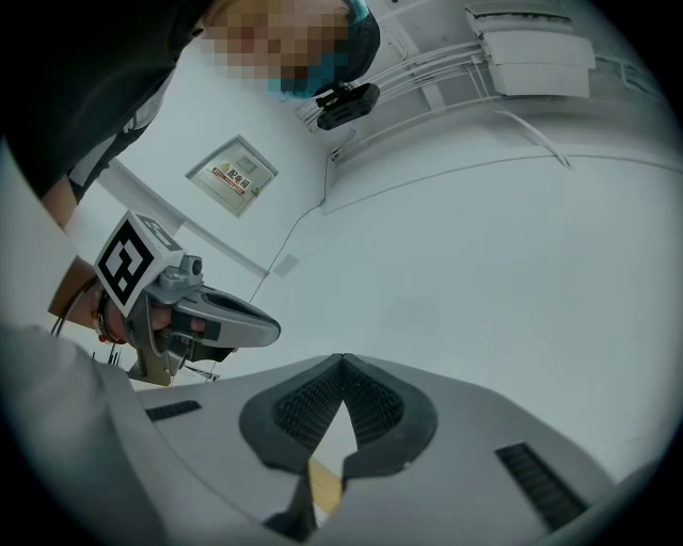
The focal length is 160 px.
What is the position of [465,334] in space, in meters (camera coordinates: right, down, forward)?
(0.343, 0.175, 0.375)

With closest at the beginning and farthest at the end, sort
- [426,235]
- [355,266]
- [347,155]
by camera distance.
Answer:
[426,235]
[355,266]
[347,155]

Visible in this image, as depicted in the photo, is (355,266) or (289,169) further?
(289,169)

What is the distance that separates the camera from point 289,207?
49.65 inches

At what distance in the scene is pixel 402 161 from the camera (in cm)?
107.2

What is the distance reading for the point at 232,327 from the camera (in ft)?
0.397

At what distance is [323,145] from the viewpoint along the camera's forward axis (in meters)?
1.626

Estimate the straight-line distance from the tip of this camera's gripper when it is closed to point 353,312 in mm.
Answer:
552

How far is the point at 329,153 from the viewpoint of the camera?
166.4 centimetres

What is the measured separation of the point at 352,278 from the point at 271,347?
61.1cm

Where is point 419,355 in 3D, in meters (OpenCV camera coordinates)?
(0.224, 0.247, 0.420)

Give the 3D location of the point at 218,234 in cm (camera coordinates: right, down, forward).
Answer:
(-80.4, -24.4, 86.5)

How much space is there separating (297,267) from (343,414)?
92.6cm

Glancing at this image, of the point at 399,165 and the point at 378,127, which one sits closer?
the point at 399,165

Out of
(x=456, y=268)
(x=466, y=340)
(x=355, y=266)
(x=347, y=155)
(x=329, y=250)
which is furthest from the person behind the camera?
(x=347, y=155)

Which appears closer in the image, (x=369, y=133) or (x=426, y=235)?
(x=426, y=235)

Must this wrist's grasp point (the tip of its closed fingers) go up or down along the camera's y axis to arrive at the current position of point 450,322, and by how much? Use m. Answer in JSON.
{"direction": "down", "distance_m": 0.097}

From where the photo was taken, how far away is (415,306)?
51.0cm

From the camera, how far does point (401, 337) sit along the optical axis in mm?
482

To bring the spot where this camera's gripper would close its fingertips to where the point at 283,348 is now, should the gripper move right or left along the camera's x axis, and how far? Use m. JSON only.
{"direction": "left", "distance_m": 0.311}

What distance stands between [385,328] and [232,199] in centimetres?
123.4

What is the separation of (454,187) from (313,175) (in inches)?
51.46

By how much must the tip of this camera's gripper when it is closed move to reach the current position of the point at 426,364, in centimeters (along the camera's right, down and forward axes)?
(24.3, 21.1, 29.0)

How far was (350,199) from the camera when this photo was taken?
121.1 cm

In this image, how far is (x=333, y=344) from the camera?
2.022ft

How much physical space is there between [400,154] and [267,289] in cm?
155.8

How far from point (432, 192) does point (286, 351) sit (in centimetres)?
112.0
